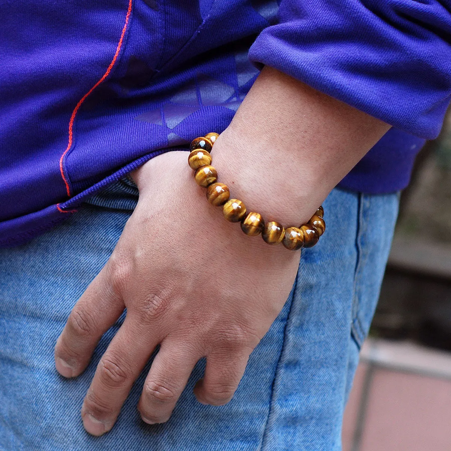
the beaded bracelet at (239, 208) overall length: 7.8 cm
